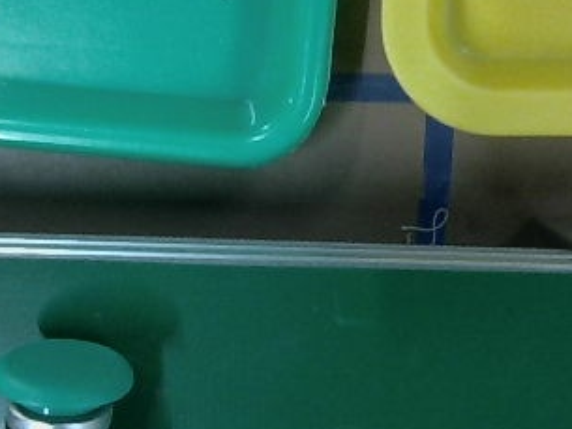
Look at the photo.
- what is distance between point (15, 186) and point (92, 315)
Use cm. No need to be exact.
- It comes to 9cm.
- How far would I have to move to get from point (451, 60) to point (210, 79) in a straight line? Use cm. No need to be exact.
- approx 8cm
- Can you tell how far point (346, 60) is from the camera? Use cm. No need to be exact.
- Estimated at 30cm.
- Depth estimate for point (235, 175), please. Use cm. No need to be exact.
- Roughly 31cm.
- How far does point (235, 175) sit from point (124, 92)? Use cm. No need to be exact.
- Somewhere around 5cm.
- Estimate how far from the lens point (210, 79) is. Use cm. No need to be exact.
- Around 30cm.
